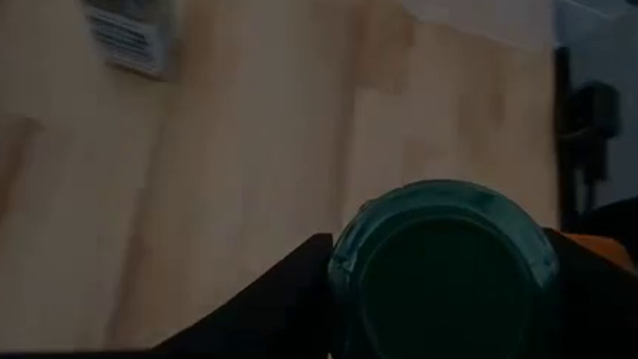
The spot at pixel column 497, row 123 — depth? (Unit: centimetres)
About 41.4 cm.
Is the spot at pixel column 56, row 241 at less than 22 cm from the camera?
No.
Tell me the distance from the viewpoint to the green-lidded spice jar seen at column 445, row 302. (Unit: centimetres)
About 7.9 cm.
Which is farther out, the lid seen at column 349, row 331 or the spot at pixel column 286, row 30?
The spot at pixel column 286, row 30.
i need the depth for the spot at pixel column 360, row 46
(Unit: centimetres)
About 40.4 cm.
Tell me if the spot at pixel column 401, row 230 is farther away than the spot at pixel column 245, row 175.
No.
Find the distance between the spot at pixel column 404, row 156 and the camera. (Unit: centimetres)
About 38.6 cm.
